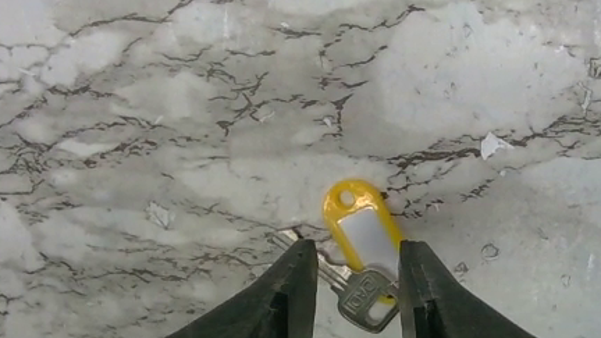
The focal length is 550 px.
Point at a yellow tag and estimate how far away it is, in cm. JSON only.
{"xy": [359, 221], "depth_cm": 19.5}
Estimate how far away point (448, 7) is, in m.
0.177
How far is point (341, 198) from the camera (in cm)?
19.4
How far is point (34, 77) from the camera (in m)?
0.196
